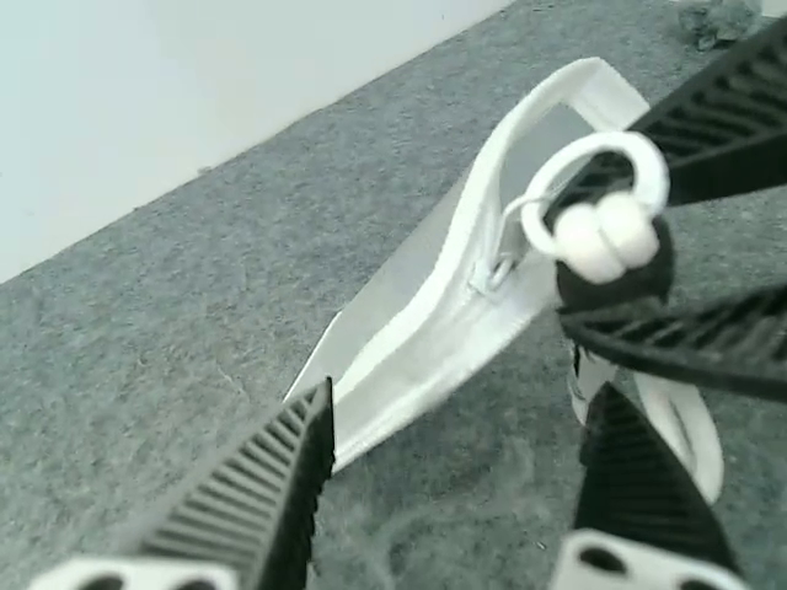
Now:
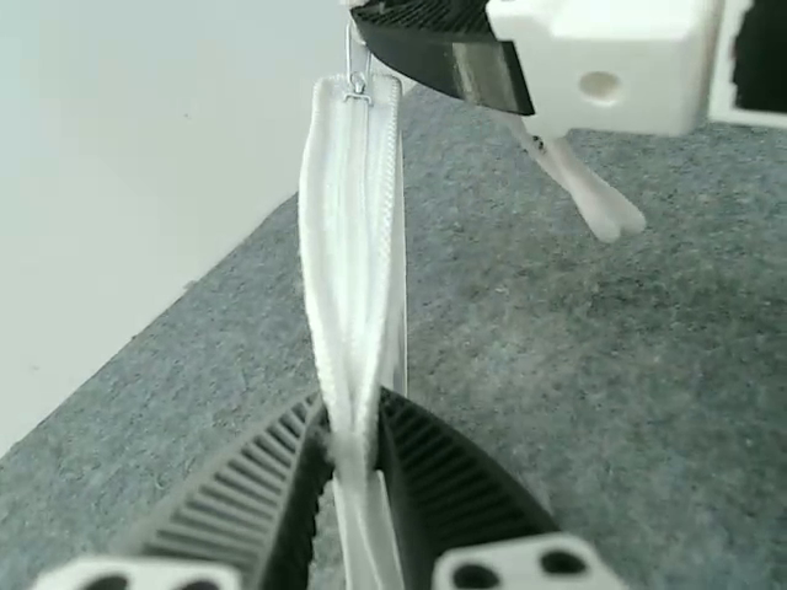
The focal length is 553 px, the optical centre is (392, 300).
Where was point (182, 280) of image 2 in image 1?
[198, 165]
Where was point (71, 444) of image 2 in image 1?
[56, 300]
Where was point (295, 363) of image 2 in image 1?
[301, 276]
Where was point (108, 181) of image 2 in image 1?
[145, 39]
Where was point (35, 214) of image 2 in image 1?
[62, 54]
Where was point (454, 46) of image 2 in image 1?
moved
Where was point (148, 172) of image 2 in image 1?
[187, 40]
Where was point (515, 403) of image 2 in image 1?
[512, 367]
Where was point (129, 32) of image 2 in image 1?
out of view
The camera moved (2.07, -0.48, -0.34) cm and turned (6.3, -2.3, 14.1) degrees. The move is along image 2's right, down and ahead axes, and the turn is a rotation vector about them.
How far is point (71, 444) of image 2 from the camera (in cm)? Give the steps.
In image 1: (56, 300)
Lens distortion: small
With the camera's turn undone = (56, 300) rotated by (-6.3, 2.3, -14.1) degrees = (98, 438)
Shift in x = 98 - 71 = 27 px
Pixels from centre = 98 - 392 = -294 px
Depth = (focal length · move right - pixels from centre · move ahead) / shift = (553 · 2.07 - (-294) · (-0.34)) / 27 = (1144.71 - 99.96) / 27 = 1044.75 / 27 = 38.7 cm
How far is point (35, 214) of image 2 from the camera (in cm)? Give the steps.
In image 1: (62, 54)
Lens distortion: small
With the camera's turn undone = (62, 54) rotated by (-6.3, 2.3, -14.1) degrees = (62, 207)
Shift in x = 62 - 35 = 27 px
Pixels from centre = 62 - 392 = -330 px
Depth = (focal length · move right - pixels from centre · move ahead) / shift = (553 · 2.07 - (-330) · (-0.34)) / 27 = (1144.71 - 112.2) / 27 = 1032.51 / 27 = 38.2 cm
